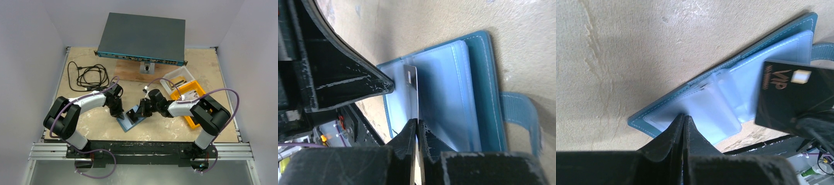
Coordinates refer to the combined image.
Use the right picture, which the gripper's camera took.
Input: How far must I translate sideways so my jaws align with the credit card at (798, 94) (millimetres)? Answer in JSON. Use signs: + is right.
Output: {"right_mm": 90}
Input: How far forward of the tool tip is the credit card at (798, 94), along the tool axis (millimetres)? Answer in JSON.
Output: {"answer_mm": 6}
